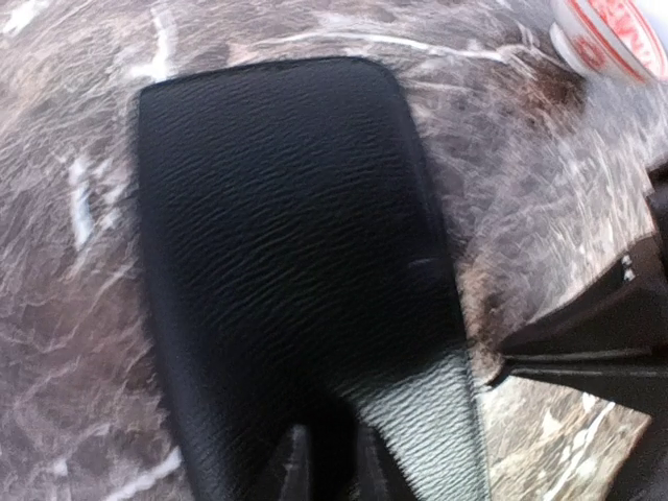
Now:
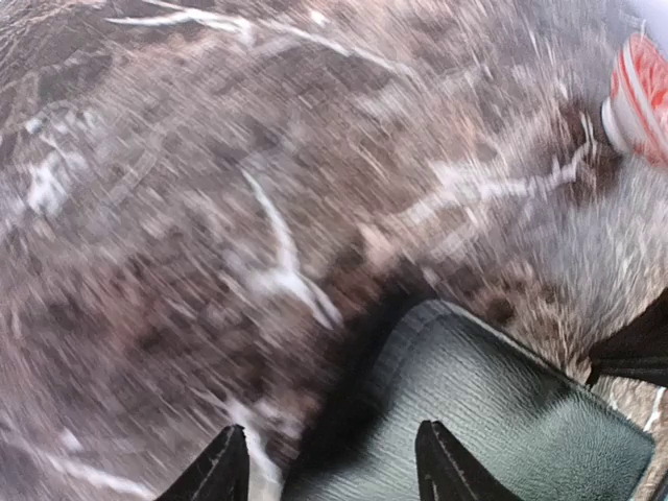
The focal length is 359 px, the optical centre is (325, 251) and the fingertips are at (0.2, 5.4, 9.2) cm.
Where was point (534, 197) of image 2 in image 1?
[435, 54]
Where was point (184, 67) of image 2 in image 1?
out of view
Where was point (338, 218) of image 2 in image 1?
[212, 37]
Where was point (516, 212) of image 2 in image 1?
[409, 62]
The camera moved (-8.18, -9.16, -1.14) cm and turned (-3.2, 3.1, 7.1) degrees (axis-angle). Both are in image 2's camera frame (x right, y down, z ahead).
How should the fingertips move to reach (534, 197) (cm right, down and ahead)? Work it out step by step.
Match in image 1: (435, 54)
Lens distortion: too large to triangulate
Estimated depth ~ 18.0 cm
Right of the camera ~ 12.0 cm
Down from the camera ~ -3.1 cm
Offset = (right, down, depth) - fingertips = (12.0, -3.1, 18.0) - (0.2, 5.4, 9.2) = (11.8, -8.5, 8.8) cm
If I closed now, would that point be between the fingertips? no
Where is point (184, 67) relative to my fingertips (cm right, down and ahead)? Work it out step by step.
Match in image 1: out of view, so can't triangulate
Estimated depth ~ 14.5 cm
Right of the camera ~ -6.7 cm
Down from the camera ~ -8.7 cm
Offset = (right, down, depth) - fingertips = (-6.7, -8.7, 14.5) - (0.2, 5.4, 9.2) = (-6.9, -14.1, 5.3) cm
If I closed now, would that point be between the fingertips? no
